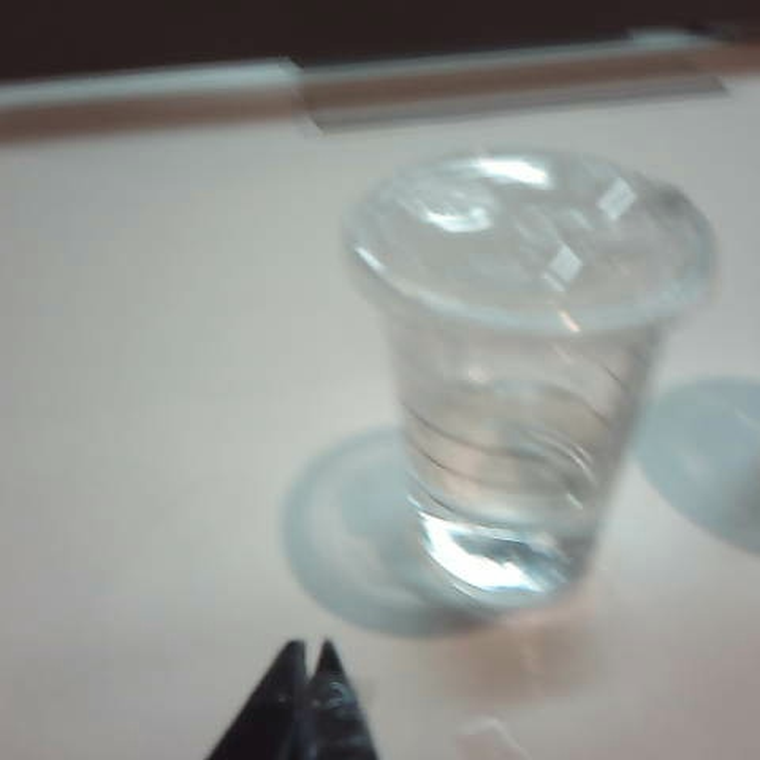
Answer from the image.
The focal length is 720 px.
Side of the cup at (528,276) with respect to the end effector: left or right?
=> right
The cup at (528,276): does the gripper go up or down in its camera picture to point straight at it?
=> up
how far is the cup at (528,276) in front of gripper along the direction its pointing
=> 10.8 centimetres
